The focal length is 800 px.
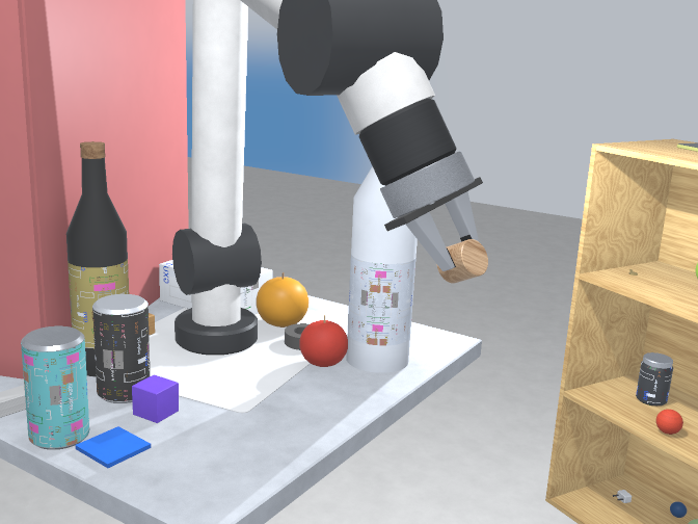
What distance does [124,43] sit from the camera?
1.13 metres

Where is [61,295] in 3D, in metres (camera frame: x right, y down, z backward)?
(-0.376, 0.044, -1.028)

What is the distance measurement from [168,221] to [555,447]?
1.26 m

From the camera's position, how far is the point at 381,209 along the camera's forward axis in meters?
1.03

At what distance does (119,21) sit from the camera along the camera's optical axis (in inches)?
43.76

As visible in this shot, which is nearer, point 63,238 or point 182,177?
point 63,238

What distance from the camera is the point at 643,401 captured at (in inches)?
79.31

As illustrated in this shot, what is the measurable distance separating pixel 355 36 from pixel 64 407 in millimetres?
513

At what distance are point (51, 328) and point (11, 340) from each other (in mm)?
172

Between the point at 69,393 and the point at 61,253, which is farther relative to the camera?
the point at 61,253

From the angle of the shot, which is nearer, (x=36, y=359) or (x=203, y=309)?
(x=36, y=359)

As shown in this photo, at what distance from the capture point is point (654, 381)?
1987mm

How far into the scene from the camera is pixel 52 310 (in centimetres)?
100.9

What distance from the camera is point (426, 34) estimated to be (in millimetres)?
625

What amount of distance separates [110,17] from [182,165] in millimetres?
346

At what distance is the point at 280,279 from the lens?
1.22 metres

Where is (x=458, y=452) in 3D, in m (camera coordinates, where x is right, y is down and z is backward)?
(0.322, 0.562, -2.383)
